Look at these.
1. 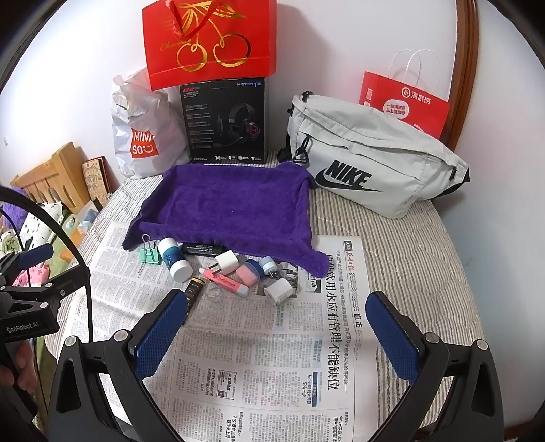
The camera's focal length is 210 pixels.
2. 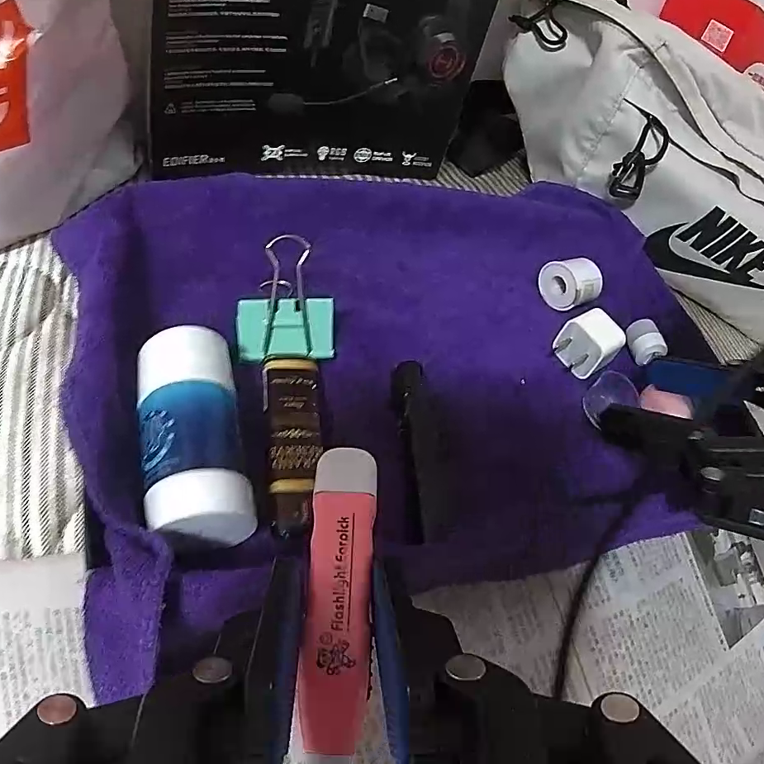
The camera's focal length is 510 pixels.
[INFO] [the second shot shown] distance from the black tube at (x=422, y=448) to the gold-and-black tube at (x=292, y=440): 0.05 metres
